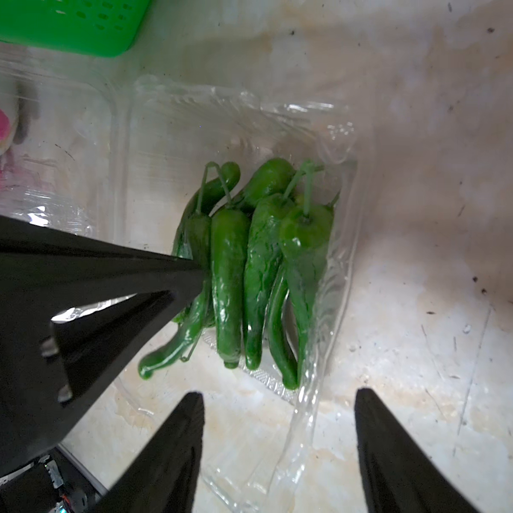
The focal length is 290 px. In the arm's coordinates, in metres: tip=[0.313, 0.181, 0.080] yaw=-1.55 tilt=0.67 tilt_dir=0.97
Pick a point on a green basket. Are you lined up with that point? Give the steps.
Green basket: at (91, 27)
Going straight down, the gripper lands at: (349, 341)
Offset right in the image: about -0.157 m
Offset up in the image: about 0.176 m
Image right, in the arm's axes = (cos(yaw), sin(yaw)) = (cos(-1.55), sin(-1.55)) = (0.021, -1.000)
Image up, in the arm's axes = (-sin(yaw), cos(yaw)) = (1.000, 0.021)
Move = offset right * image right + offset up * image up = -0.157 * (0.021, -1.000) + 0.176 * (1.000, 0.021) = (0.173, 0.161) m
New position = tip + move = (0.313, 0.181) + (0.173, 0.161) = (0.486, 0.342) m
Distance to move = sqrt(0.173^2 + 0.161^2) = 0.236 m
Lined up (within 0.02 m)? 0.236 >= 0.02, so no
